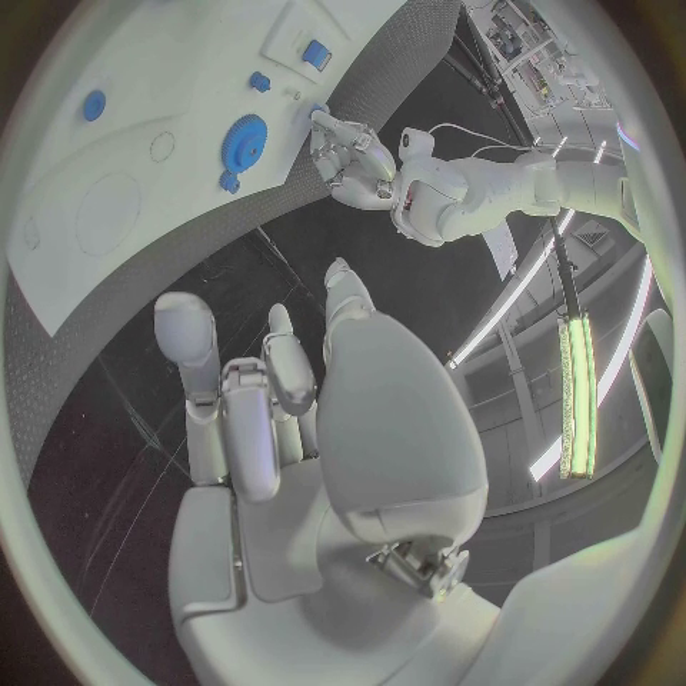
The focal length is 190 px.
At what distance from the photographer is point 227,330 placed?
697 millimetres

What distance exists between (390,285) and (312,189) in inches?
25.97

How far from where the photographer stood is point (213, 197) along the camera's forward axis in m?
0.19

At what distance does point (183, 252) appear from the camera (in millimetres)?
205

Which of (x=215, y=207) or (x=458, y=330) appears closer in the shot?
(x=215, y=207)

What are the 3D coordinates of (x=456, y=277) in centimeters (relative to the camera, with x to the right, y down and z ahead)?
(69.0, -29.8, 96.6)

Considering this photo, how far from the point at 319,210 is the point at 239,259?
449 mm

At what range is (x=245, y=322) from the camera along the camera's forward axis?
2.481ft

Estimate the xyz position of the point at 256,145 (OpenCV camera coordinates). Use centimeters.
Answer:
(-9.2, -17.9, 16.3)

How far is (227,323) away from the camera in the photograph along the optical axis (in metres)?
0.70

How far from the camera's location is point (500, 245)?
0.86m

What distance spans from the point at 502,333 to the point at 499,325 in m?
0.10

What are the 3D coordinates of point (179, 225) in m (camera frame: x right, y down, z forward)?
(-0.187, -0.111, 0.165)

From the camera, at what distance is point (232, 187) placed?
18.4 cm

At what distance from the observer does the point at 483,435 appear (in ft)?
7.40

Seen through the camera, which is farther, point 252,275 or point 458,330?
point 458,330

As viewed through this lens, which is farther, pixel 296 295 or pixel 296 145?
pixel 296 295

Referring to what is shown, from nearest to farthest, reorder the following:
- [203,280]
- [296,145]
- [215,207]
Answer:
1. [215,207]
2. [296,145]
3. [203,280]

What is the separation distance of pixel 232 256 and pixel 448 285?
113.2 centimetres

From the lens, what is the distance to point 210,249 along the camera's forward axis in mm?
266

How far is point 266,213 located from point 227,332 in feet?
1.57

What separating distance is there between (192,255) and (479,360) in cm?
300.2

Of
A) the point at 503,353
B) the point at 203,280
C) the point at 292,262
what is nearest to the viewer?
the point at 203,280
